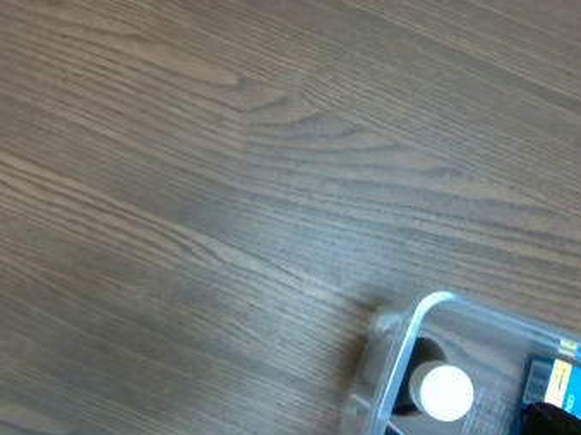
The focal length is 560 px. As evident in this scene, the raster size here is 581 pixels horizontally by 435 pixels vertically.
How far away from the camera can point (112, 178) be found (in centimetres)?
40.0

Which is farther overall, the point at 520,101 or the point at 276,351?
the point at 520,101

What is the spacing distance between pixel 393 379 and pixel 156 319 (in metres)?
0.17

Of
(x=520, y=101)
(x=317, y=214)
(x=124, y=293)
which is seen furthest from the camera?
(x=520, y=101)

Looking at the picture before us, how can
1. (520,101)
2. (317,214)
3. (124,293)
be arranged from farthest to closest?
1. (520,101)
2. (317,214)
3. (124,293)

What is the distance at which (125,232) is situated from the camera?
0.40m

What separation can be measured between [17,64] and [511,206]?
1.281ft

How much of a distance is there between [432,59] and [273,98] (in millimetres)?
132

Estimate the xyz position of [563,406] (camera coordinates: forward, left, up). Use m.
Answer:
(0.396, -0.188, -0.131)

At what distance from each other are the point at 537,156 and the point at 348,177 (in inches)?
6.05

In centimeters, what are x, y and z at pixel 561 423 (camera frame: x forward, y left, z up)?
(8.6, -4.1, -3.1)

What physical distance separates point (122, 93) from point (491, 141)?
0.941 feet

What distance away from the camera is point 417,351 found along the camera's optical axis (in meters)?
0.36

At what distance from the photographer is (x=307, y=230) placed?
0.42 meters

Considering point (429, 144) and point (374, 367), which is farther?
point (429, 144)

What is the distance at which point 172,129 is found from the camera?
1.349ft

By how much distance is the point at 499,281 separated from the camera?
43.8 cm

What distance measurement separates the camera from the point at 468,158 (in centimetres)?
44.5

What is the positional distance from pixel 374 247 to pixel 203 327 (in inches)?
5.54

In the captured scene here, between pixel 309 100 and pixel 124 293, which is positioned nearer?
pixel 124 293

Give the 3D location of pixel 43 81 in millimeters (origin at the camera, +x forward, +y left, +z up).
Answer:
(400, 183, 101)

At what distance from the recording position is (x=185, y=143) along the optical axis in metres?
0.41

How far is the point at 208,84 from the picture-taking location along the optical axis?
0.42 m
